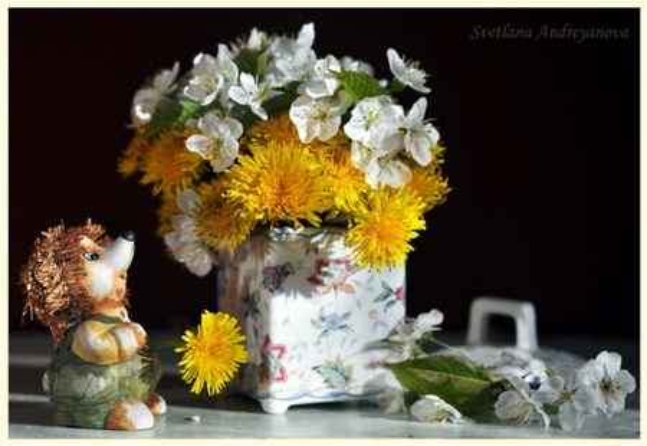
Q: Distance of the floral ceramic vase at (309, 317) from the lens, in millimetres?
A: 923 millimetres from the camera.
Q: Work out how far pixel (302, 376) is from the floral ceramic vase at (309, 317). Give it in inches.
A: 1.2 inches or so.
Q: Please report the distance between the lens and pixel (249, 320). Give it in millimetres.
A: I'd say 938 millimetres.
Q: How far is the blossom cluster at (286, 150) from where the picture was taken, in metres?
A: Looks like 0.879 metres.
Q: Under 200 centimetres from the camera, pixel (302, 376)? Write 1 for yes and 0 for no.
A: 1
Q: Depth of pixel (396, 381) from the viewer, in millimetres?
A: Roughly 945 millimetres.
